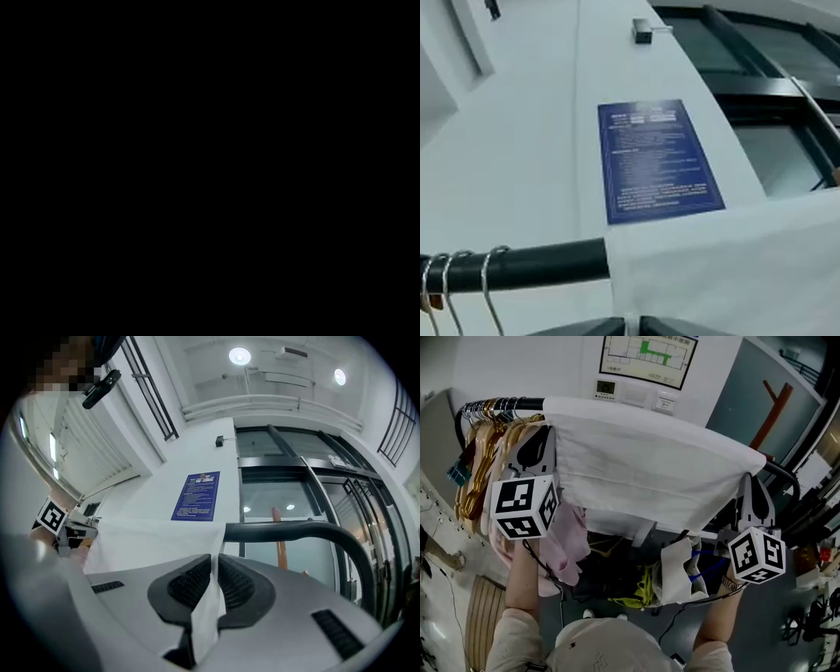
**Where along the depth axis is the blue notice located at 658,157, counting from the camera? Measure in inches.**
25.9

**Which object lies further away from the lens, the rail located at 532,263 or the spot at 517,152?**
spot at 517,152

**Please report the distance between the lens and the spot at 666,208. Measure in inches.**
21.9

**Which is the more faraway one, the spot at 621,39 or the spot at 449,144?**
spot at 621,39

